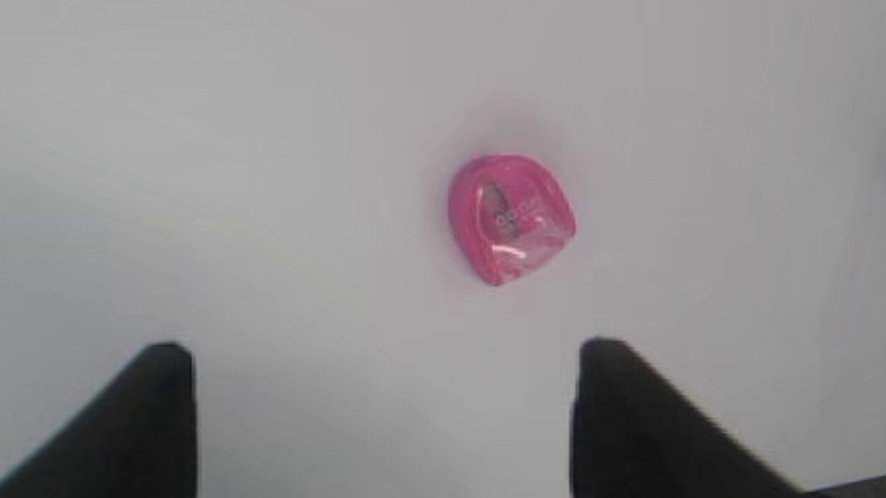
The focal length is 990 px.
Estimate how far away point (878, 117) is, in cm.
38.7
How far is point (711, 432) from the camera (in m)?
0.10
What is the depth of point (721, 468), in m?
0.09
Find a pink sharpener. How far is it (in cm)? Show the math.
Position in the image: (509, 206)
Endpoints: (480, 157), (536, 269)
Size in the image = √((536 − 480)² + (269 − 157)²) = 125 px
Actual size ≈ 4.1 cm
Depth = focal length × actual size / size in the image = 990 × 4.1 / 125 = 32.5 cm
